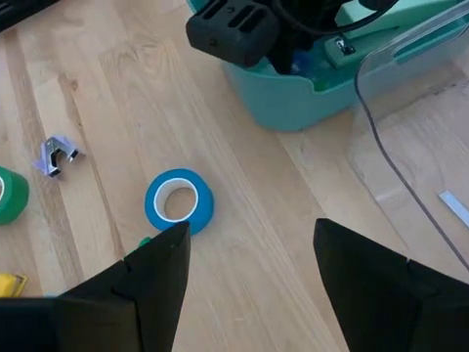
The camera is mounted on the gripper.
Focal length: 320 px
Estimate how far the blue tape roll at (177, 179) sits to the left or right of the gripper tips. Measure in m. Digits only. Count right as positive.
-0.052

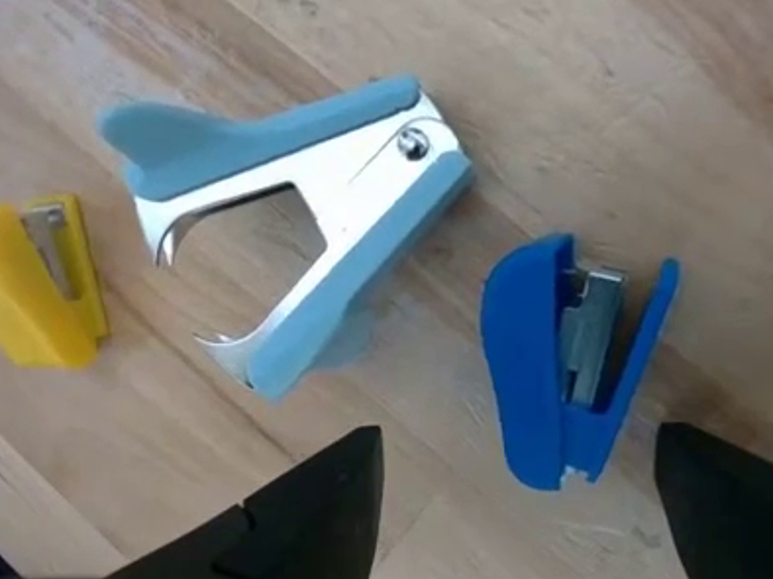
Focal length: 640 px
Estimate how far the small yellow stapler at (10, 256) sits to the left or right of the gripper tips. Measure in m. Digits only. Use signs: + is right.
-0.103

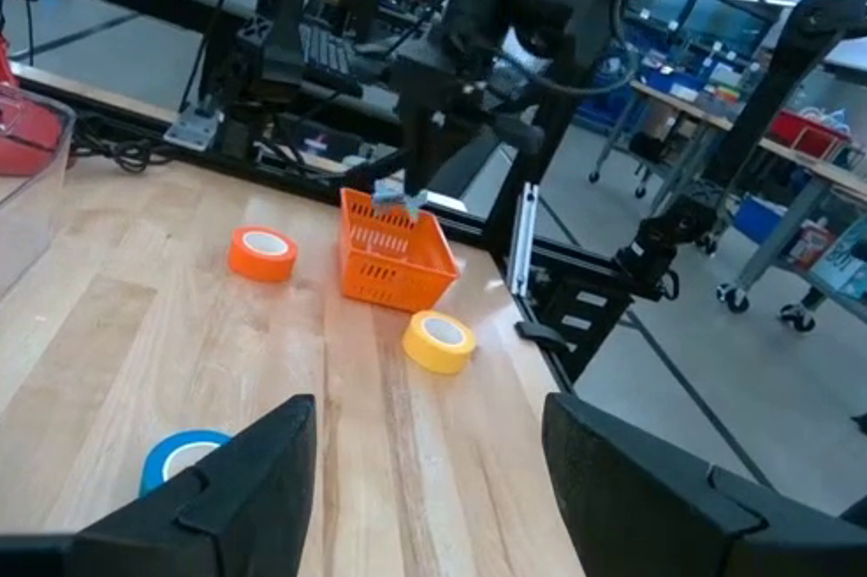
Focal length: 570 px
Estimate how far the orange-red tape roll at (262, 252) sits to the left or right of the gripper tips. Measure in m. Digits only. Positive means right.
-0.113

